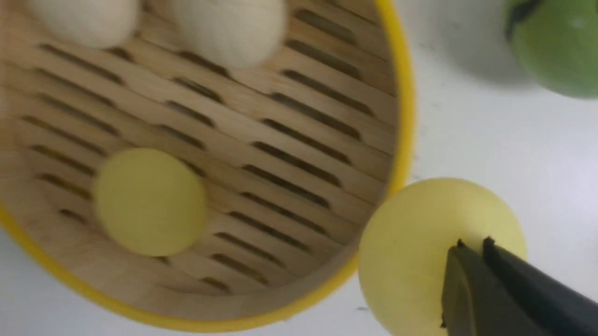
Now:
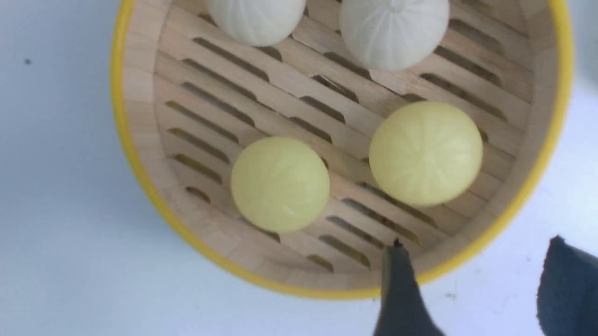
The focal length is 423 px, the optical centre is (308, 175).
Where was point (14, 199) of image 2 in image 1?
out of view
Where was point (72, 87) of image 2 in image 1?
out of view
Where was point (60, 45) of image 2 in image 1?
out of view
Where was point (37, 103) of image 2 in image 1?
out of view
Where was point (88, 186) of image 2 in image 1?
out of view
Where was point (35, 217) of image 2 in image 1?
out of view
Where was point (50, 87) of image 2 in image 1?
out of view
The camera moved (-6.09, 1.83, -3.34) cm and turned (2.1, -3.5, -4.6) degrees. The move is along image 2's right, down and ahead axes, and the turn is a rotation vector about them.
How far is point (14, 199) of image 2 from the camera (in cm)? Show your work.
In image 1: out of view, so can't triangulate
Depth ≈ 33.7 cm
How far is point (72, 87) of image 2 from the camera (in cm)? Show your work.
In image 1: out of view, so can't triangulate
Depth ≈ 31.7 cm
